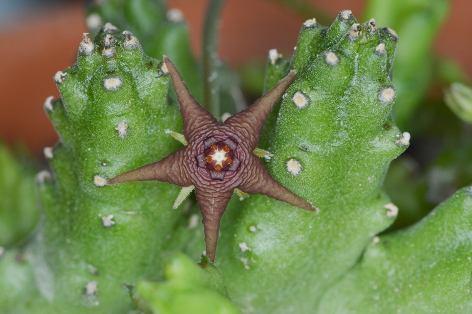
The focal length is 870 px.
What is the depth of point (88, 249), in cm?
17.4
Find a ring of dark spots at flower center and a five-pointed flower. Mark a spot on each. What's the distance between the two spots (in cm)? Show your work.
Ring of dark spots at flower center: pixel (218, 157), depth ≈ 14.5 cm
Five-pointed flower: pixel (218, 157), depth ≈ 14.5 cm
Difference in the image plane ≈ 0.0 cm
Depth difference = 14.5 − 14.5 = 0.0 cm
Straight-line distance = √(difference in the image plane² + depth difference²) = √(0.0² + 0.0²) = 0.0 cm
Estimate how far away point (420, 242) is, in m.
0.172
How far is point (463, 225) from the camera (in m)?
0.166
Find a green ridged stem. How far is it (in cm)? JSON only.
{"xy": [319, 176], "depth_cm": 15.8}
